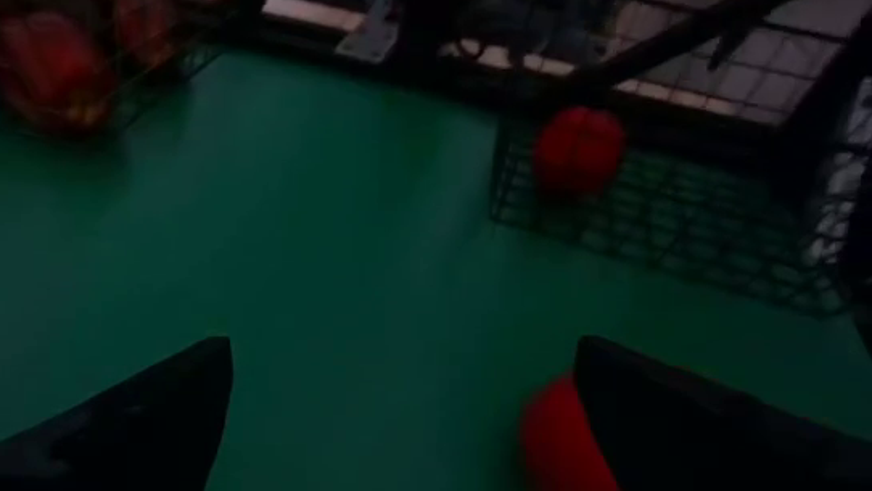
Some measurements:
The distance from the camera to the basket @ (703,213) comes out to 0.44 m.
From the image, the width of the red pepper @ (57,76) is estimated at 0.07 m.
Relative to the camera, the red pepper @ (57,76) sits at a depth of 0.36 m.
